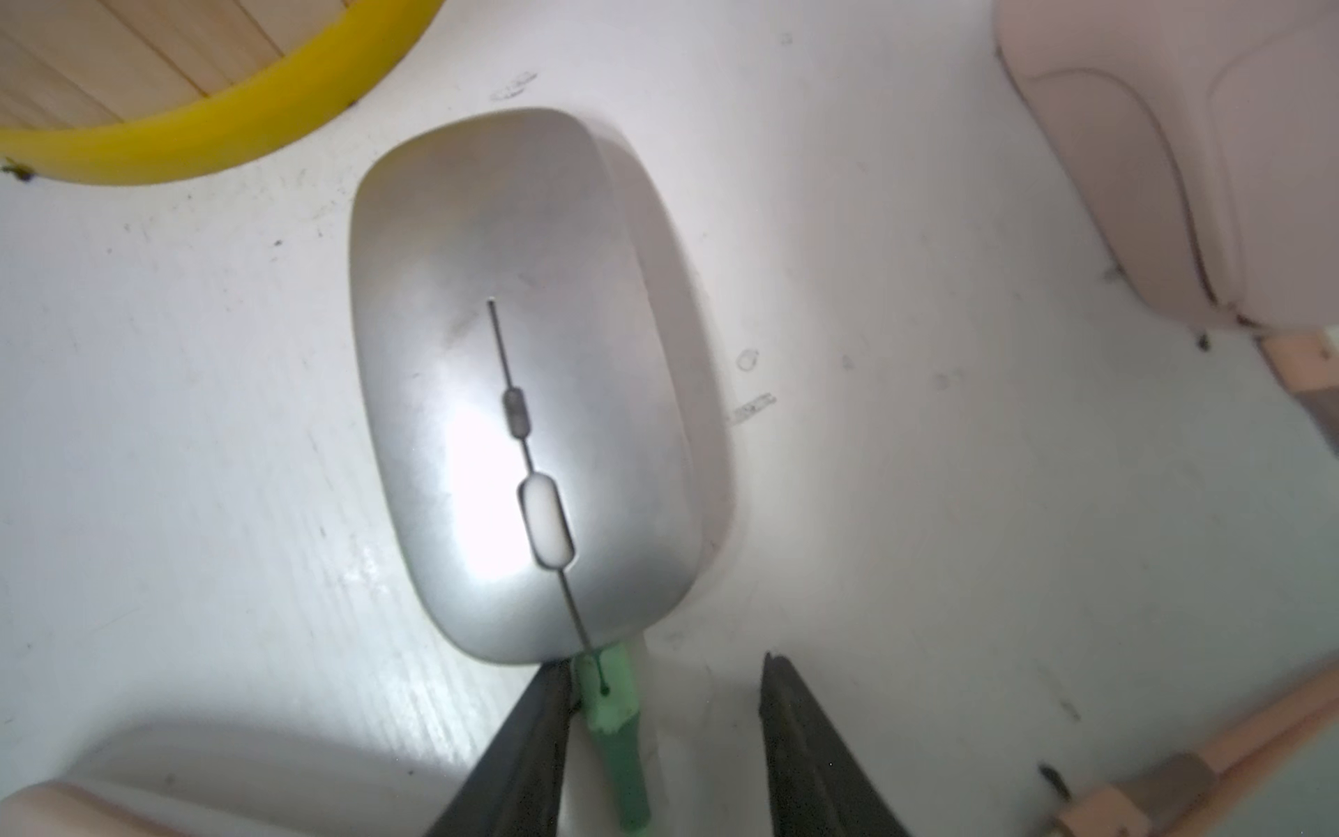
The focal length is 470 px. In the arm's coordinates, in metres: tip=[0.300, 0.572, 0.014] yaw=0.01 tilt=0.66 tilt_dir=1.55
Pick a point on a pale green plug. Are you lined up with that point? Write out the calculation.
Pale green plug: at (613, 718)
Going straight down, the gripper lands at: (668, 681)
Gap right in the image ≈ -0.011 m
Gap up in the image ≈ -0.005 m
Image right, in the arm's axes = (cos(yaw), sin(yaw)) = (cos(0.01), sin(0.01)) = (1.000, 0.010)
Image up, in the arm's axes = (-sin(yaw), cos(yaw)) = (-0.010, 1.000)
Move = gap right · image right + gap up · image up = -0.011 · (1.000, 0.010) + (-0.005) · (-0.010, 1.000) = (-0.011, -0.005) m
Target = tip + move = (0.300, 0.572) + (-0.011, -0.005) = (0.289, 0.567) m
Length of the move = √((-0.011)² + (-0.005)²) = 0.012 m
Lined up (within 0.02 m)? 0.012 < 0.02, so yes
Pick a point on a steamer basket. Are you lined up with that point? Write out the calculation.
Steamer basket: at (217, 137)
Going straight down, the gripper lands at: (668, 681)
Gap right in the image ≈ -0.104 m
Gap up in the image ≈ 0.108 m
Image right, in the arm's axes = (cos(yaw), sin(yaw)) = (cos(0.01), sin(0.01)) = (1.000, 0.010)
Image up, in the arm's axes = (-sin(yaw), cos(yaw)) = (-0.010, 1.000)
Move = gap right · image right + gap up · image up = -0.104 · (1.000, 0.010) + 0.108 · (-0.010, 1.000) = (-0.105, 0.107) m
Target = tip + move = (0.300, 0.572) + (-0.105, 0.107) = (0.195, 0.679) m
Length of the move = √((-0.105)² + 0.107²) = 0.150 m
Lined up (within 0.02 m)? 0.150 ≥ 0.02, so no
